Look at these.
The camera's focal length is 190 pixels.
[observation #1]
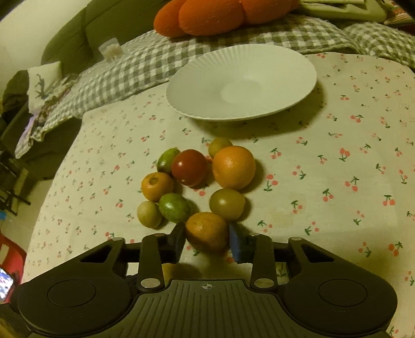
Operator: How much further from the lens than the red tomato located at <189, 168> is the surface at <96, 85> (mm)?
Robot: 230
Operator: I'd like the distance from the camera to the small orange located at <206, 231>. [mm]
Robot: 148
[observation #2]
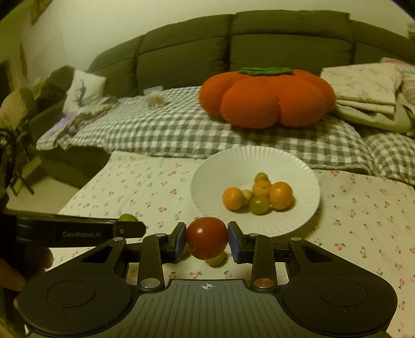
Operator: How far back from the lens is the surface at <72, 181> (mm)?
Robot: 979
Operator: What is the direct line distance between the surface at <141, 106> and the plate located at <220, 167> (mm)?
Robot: 627
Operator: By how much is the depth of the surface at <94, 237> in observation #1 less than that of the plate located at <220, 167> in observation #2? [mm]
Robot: 147
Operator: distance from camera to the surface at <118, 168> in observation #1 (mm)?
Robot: 276
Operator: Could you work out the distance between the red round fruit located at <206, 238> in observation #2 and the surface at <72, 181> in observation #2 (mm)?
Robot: 1195
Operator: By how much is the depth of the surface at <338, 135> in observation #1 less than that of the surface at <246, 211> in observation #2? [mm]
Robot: 122
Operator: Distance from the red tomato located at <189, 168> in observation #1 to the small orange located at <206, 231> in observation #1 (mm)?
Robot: 70
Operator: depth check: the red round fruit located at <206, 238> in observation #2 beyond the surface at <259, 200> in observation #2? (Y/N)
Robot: N
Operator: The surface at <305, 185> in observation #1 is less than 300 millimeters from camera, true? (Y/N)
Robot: Y
